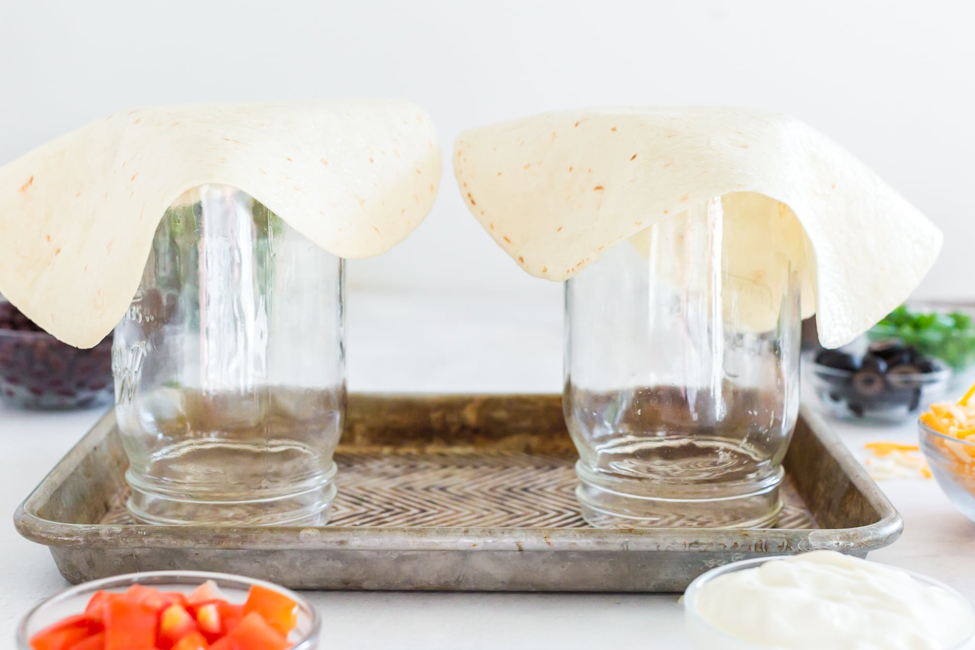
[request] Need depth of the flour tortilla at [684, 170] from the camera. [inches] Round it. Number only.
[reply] 21
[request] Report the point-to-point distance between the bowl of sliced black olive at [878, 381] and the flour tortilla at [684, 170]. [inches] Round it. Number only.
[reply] 12
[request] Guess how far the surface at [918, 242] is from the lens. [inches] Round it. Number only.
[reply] 23
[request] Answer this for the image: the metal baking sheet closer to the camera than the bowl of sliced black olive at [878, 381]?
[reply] yep
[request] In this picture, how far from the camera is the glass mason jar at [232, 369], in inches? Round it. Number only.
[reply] 23
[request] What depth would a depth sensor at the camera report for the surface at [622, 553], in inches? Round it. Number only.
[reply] 21
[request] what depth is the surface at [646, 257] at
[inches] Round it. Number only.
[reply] 23
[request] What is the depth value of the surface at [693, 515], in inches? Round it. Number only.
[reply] 23
